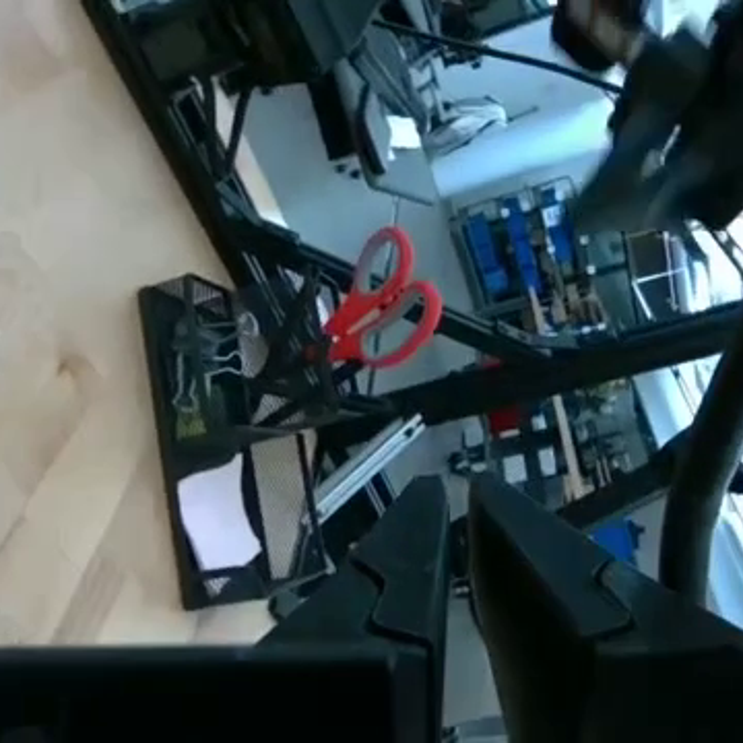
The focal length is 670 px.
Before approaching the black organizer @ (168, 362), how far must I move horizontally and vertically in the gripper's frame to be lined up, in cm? The gripper should go 15.0cm to the left and 7.9cm down.
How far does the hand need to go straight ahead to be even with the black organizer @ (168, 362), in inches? Close to 11.9in.
